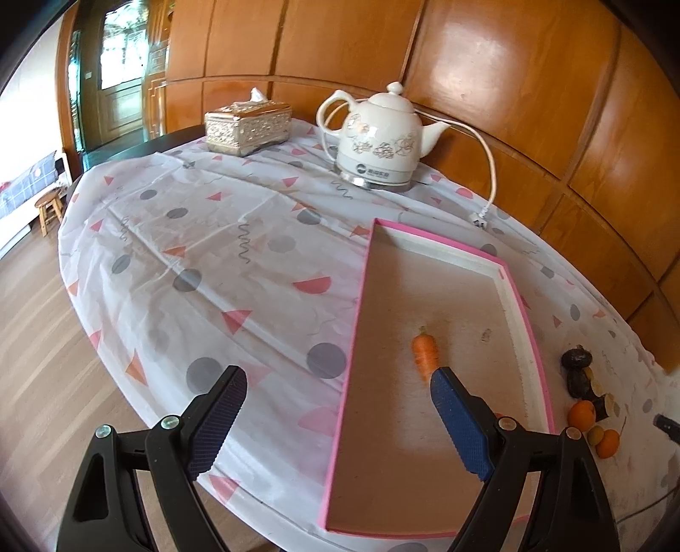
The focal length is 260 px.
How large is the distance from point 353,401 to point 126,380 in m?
0.197

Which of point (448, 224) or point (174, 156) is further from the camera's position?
point (174, 156)

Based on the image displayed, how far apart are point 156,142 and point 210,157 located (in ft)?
0.920

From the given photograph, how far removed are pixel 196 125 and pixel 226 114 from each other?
353mm

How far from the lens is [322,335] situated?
0.209 metres

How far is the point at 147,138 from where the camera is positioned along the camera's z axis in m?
1.634

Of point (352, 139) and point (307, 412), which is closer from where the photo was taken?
point (307, 412)

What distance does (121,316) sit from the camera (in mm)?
184

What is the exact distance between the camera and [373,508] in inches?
4.88

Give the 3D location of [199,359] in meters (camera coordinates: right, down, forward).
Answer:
(-0.104, 0.048, 0.173)

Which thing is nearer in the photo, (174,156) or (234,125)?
(234,125)

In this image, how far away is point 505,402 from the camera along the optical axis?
18.9 cm

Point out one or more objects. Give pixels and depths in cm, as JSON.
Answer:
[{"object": "white kettle", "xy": [380, 138], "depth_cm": 35.4}, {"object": "pink-rimmed tray", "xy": [485, 301], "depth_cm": 27.4}, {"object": "tissue box", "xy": [248, 125], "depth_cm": 40.6}, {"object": "worktop", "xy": [238, 271], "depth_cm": 23.8}]

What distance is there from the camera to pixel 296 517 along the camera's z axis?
12.4 centimetres

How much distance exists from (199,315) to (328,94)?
594 mm

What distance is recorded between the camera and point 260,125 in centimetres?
43.0

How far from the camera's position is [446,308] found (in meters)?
0.253

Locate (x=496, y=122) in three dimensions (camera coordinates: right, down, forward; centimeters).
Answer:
(30.4, -33.3, 34.9)
